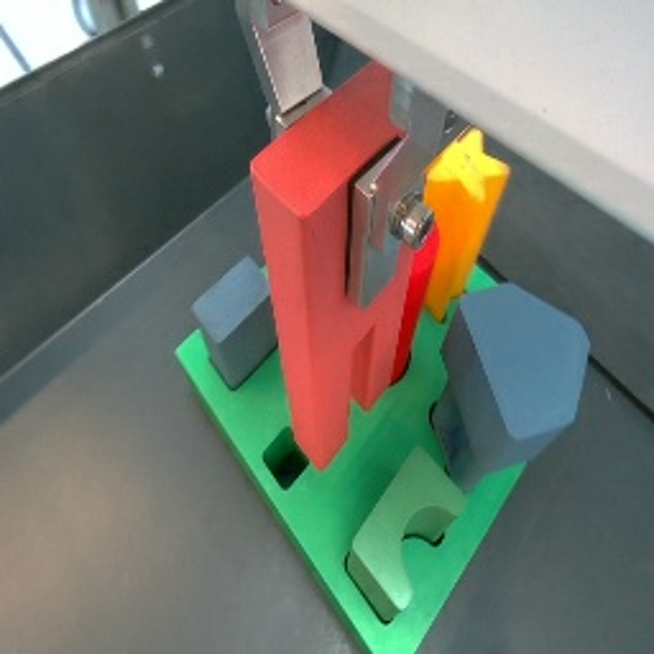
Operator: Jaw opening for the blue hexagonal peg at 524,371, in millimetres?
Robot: 63 mm
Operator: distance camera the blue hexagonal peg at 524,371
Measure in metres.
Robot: 0.194 m
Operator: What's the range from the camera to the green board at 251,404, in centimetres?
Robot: 29.5 cm
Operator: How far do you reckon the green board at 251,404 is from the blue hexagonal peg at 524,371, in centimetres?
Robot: 18.4 cm
